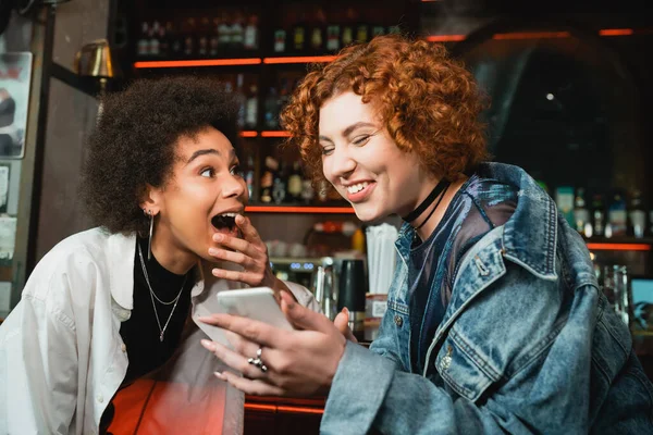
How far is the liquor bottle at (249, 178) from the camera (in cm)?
448.0
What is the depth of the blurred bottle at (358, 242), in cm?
429.7
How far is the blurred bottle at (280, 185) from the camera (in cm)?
448.4
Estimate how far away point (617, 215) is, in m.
3.975
